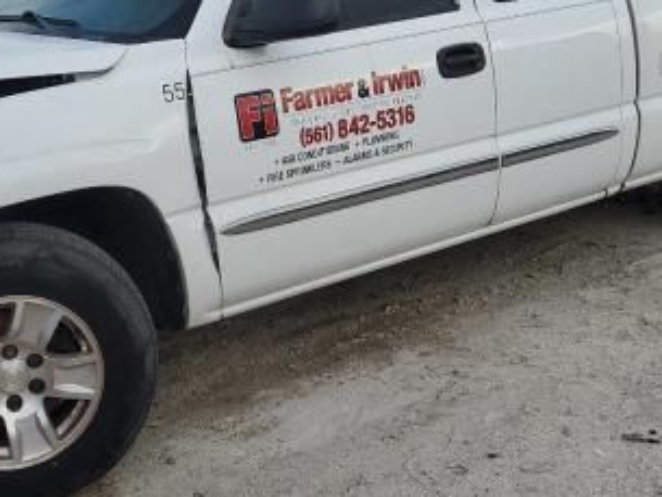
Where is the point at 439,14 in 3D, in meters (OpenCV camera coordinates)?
(0.40, -0.86, 4.31)

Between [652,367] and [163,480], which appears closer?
[163,480]

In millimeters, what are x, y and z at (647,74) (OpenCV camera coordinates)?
(1364, -750, 5103)

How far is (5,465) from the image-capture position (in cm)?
343

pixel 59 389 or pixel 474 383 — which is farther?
pixel 474 383

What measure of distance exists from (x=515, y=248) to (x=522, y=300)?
0.75 metres

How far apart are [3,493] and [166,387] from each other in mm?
1068

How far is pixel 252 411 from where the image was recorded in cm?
420

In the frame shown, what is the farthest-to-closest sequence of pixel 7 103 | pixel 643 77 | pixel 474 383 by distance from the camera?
pixel 643 77, pixel 474 383, pixel 7 103

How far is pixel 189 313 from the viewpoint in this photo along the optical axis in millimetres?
3842

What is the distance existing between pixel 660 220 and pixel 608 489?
3.03 metres

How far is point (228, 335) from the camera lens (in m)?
4.93

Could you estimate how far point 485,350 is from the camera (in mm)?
4613

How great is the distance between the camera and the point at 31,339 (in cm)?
339

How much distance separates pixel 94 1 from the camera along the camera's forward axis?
13.2ft

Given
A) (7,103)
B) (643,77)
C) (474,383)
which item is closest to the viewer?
(7,103)

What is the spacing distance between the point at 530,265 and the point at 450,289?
0.51 metres

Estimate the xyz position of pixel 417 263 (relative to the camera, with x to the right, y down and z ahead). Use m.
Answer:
(0.41, 0.07, 5.66)

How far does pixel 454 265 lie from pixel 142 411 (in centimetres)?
235

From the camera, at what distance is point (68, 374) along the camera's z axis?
137 inches

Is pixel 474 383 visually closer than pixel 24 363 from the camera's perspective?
No

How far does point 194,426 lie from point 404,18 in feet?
5.32

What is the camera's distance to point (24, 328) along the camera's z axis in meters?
3.38
